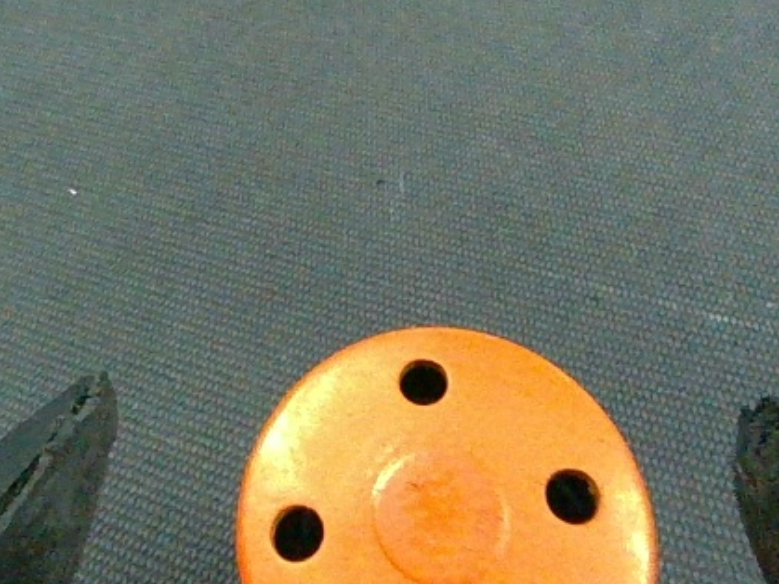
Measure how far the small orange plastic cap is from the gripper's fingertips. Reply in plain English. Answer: From the end effector fingertips to the small orange plastic cap it is 1.8cm.
